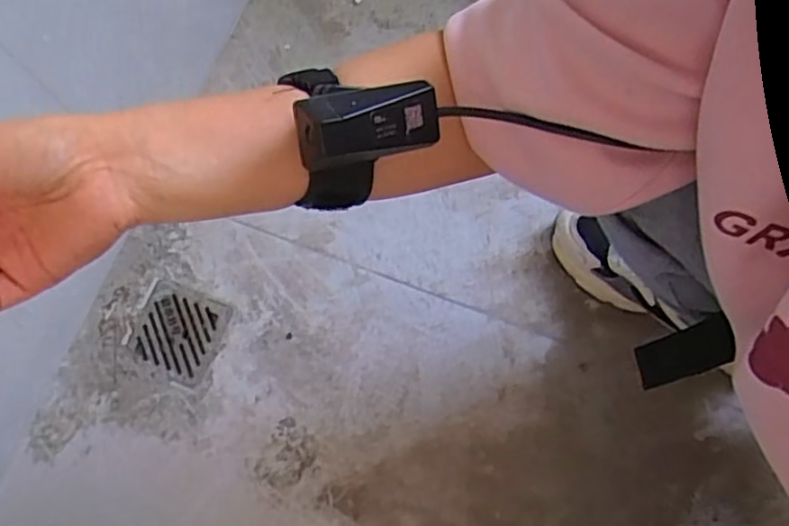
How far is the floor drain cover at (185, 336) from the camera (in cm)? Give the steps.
Endpoints: (199, 292), (162, 378)
Actual span: about 10.4 cm
Span in pixels = sqrt((199 - 162)^2 + (378 - 292)^2) = 94 px
Focal length: about 640 px
Distance from the camera = focal length * actual span / span in pixels = 640 * 10.4 / 94 = 70.8 cm
